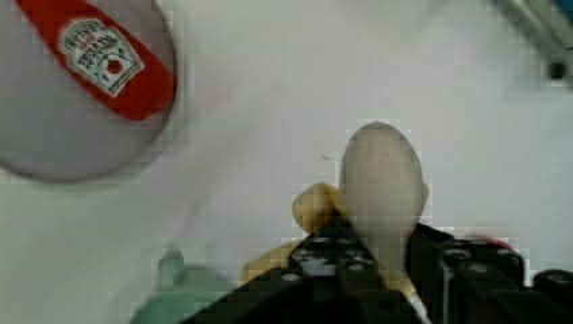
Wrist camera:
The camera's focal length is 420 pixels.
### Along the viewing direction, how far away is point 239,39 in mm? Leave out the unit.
421

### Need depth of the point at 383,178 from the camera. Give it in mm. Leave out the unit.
167

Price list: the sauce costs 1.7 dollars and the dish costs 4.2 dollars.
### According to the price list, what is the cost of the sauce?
The sauce costs 1.7 dollars.

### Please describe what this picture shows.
A black gripper is positioned at a pale, rounded object above a white surface, with a red bottle-shaped item on a round grey plate and a pale green object nearby.

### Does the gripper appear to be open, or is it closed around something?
It appears closed around a pale object

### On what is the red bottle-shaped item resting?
On a round grey plate

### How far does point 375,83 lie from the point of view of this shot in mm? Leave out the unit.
421

